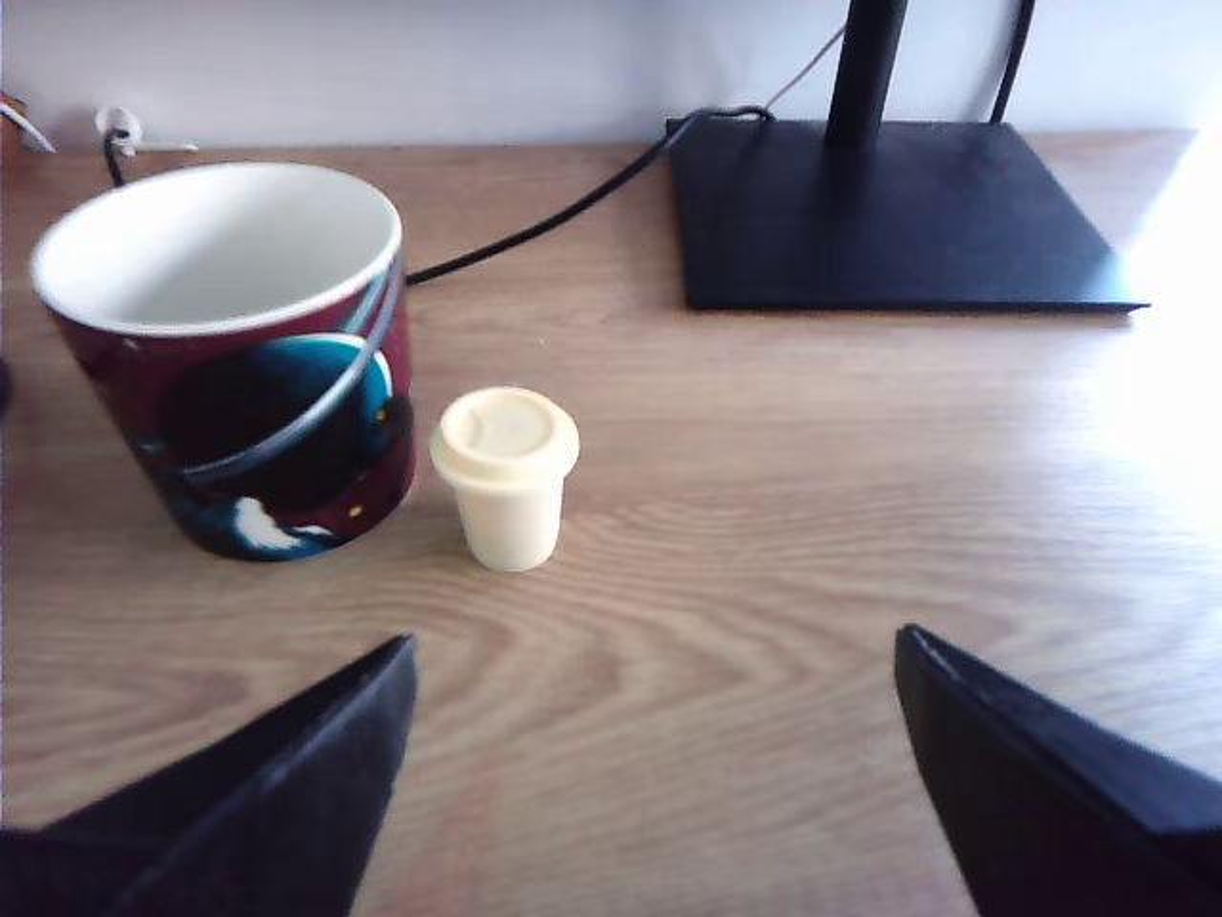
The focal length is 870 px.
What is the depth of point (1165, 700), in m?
0.211
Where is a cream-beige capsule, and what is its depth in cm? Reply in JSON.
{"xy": [506, 480], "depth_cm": 20.9}
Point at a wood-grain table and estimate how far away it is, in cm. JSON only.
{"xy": [766, 554], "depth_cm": 24.5}
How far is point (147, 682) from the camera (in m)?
0.211
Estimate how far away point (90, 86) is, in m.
0.429
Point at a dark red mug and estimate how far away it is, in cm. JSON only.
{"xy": [230, 373], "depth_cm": 19.0}
